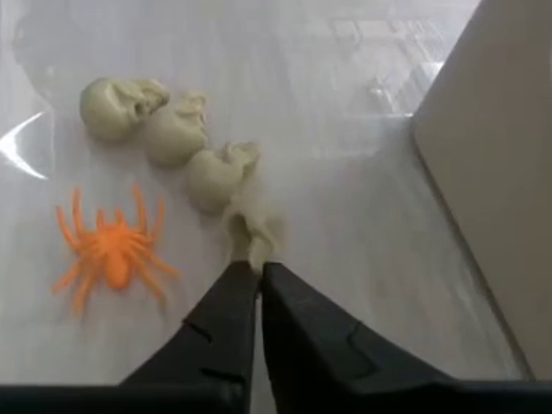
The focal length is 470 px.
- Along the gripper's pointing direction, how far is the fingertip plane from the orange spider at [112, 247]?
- 0.3 inches
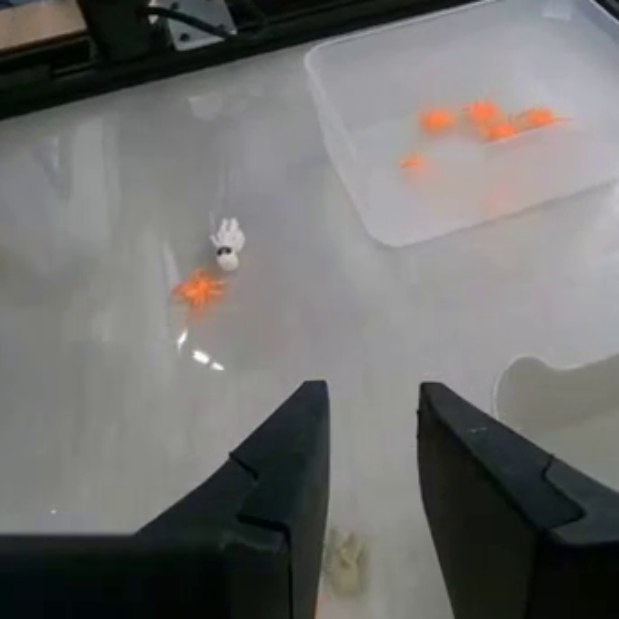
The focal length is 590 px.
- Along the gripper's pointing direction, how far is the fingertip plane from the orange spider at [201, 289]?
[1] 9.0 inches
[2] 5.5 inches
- [1]
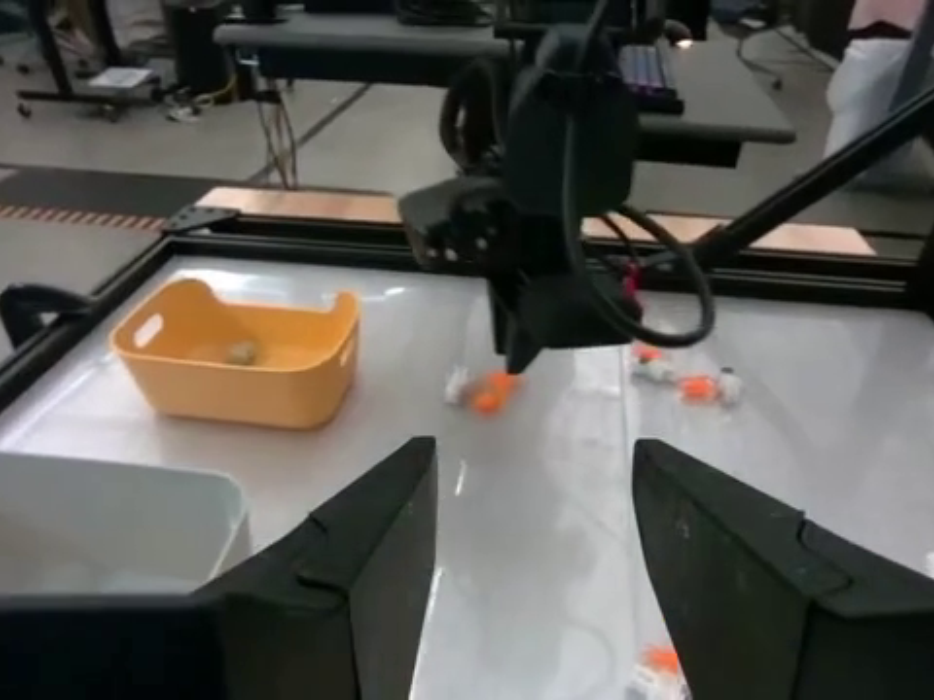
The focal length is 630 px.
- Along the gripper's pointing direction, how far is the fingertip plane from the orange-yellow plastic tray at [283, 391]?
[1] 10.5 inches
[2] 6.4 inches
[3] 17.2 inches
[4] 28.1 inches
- [1]
